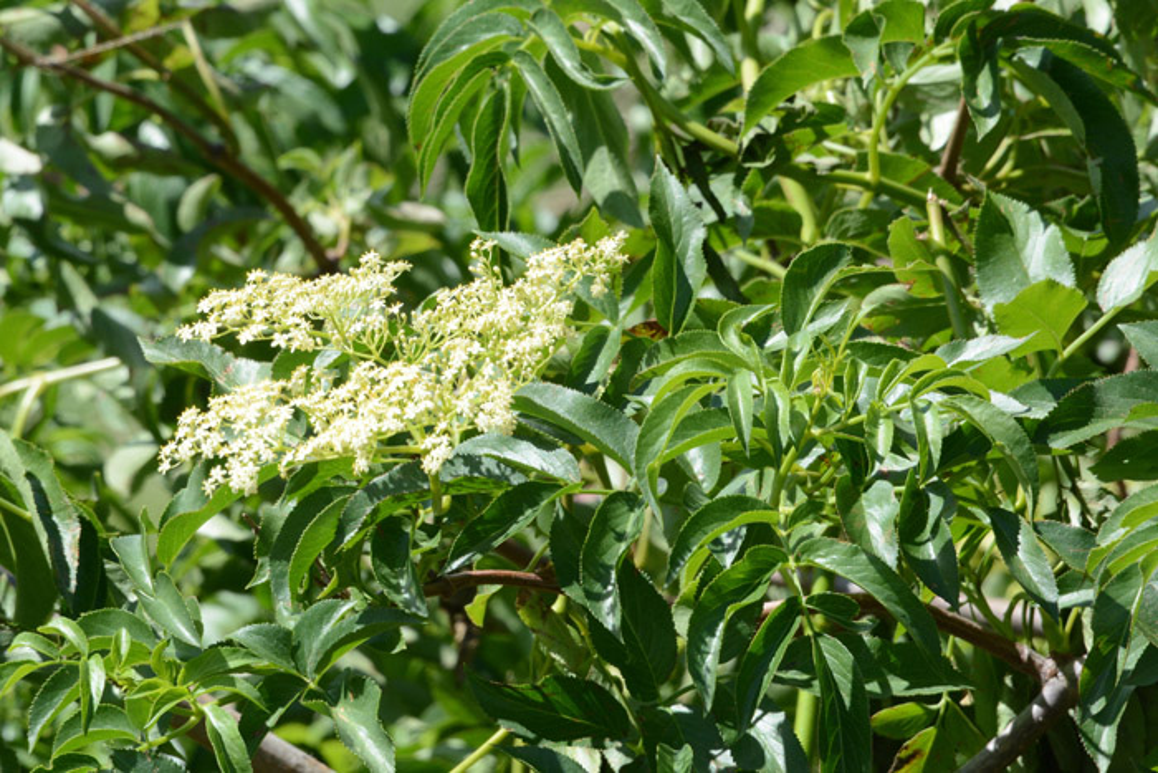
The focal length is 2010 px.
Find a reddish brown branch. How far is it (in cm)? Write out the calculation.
Location: (976, 638)
Opposite edges: (851, 593), (1056, 669)
Size in pixels = sqrt((1056 - 851)^2 + (669 - 593)^2) = 219 px
Real size: about 8.2 cm
Distance = focal length * real size / size in pixels = 2010 * 8.2 / 219 = 75.3 cm
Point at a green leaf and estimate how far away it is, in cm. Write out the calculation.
Location: (1091, 136)
Opposite edges: (1044, 50), (1132, 230)
Size in pixels = sqrt((1132 - 1044)^2 + (230 - 50)^2) = 200 px
Real size: about 7.9 cm
Distance = focal length * real size / size in pixels = 2010 * 7.9 / 200 = 79.4 cm
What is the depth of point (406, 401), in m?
0.665
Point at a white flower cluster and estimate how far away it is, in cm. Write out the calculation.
Location: (386, 361)
Opposite edges: (161, 451), (624, 262)
Size in pixels = sqrt((624 - 161)^2 + (451 - 262)^2) = 500 px
Real size: about 17.2 cm
Distance = focal length * real size / size in pixels = 2010 * 17.2 / 500 = 69.1 cm
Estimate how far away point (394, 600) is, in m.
0.668
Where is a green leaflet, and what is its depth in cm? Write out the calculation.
Location: (675, 250)
Opposite edges: (660, 161), (679, 331)
Size in pixels = sqrt((679 - 660)^2 + (331 - 161)^2) = 171 px
Real size: about 6.2 cm
Distance = focal length * real size / size in pixels = 2010 * 6.2 / 171 = 72.9 cm
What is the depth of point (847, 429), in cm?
66.6
